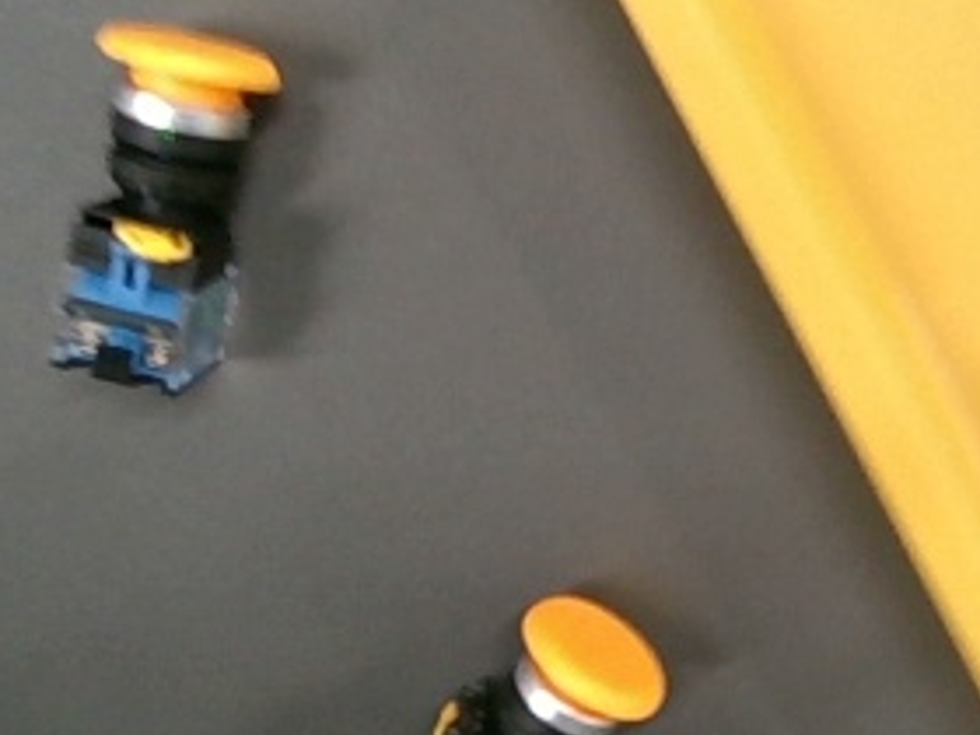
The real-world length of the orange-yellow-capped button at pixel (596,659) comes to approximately 39 millimeters.
